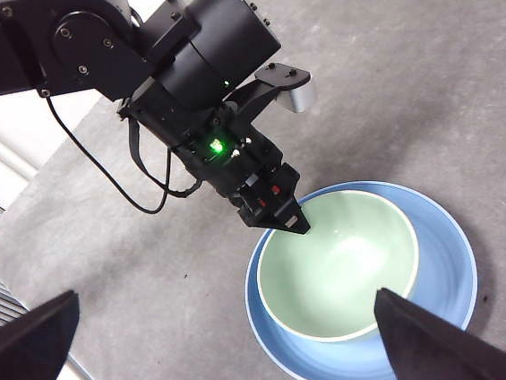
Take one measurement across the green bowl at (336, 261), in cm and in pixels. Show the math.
True size ≈ 13.6 cm
Edges: (279, 324), (397, 207)
Apparent size = √((397 - 279)² + (324 - 207)²) = 166 px
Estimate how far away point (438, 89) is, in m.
0.45
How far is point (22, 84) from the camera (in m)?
0.25
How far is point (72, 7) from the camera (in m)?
0.23
